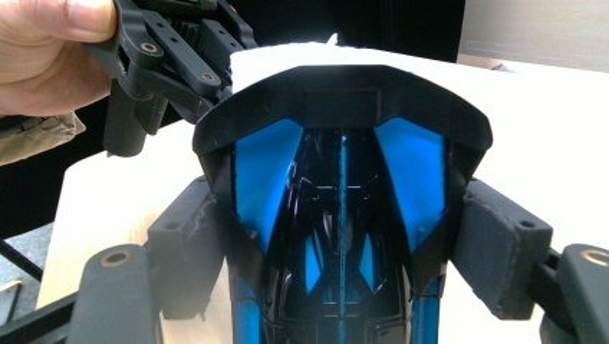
pixel x=173, y=45 camera distance - 0.12 m.
camera range to pixel x=170, y=234 - 0.06 m.
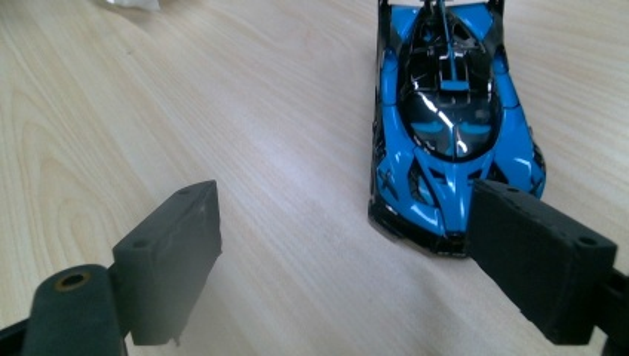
pixel x=343, y=241 camera distance - 0.14 m.
camera range to pixel x=478, y=30 - 0.16 m.
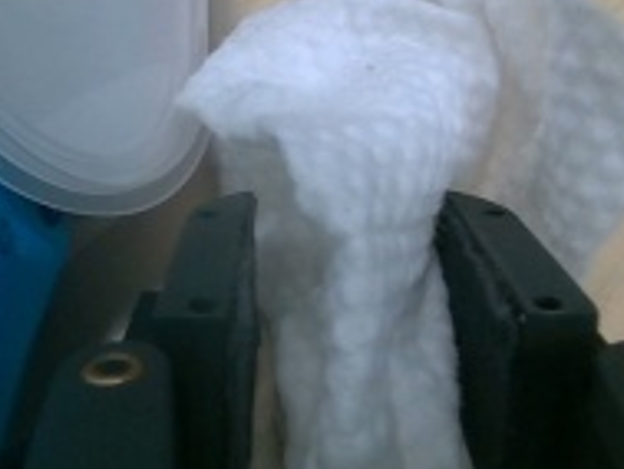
pixel x=549, y=355 camera distance - 0.07 m.
camera range to pixel x=179, y=18 - 0.11 m.
